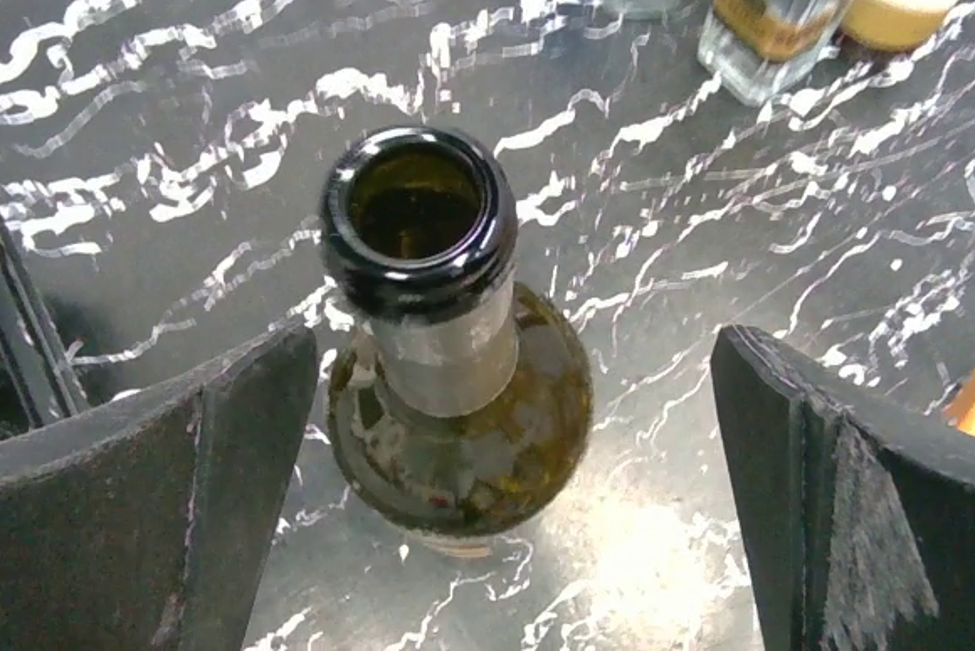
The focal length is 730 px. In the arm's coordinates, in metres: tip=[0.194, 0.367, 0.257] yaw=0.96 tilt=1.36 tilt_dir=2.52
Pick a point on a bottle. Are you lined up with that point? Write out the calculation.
Bottle: pixel (461, 377)
Where the gripper would land if it went straight down: (516, 341)
Offset right in the picture ≈ -0.010 m
Offset up in the picture ≈ -0.012 m
Picture right, in the arm's axes = (cos(yaw), sin(yaw)) = (cos(0.96), sin(0.96)) = (0.574, 0.819)
Picture up, in the arm's axes = (-sin(yaw), cos(yaw)) = (-0.819, 0.574)
Move = offset right × picture right + offset up × picture up = -0.010 × (0.574, 0.819) + (-0.012) × (-0.819, 0.574) = (0.004, -0.015) m
Target = tip + move = (0.194, 0.367) + (0.004, -0.015) = (0.198, 0.352) m
Length of the move = √(0.004² + (-0.015)²) = 0.016 m
Lined up (within 0.02 m)? 0.016 < 0.02, so yes
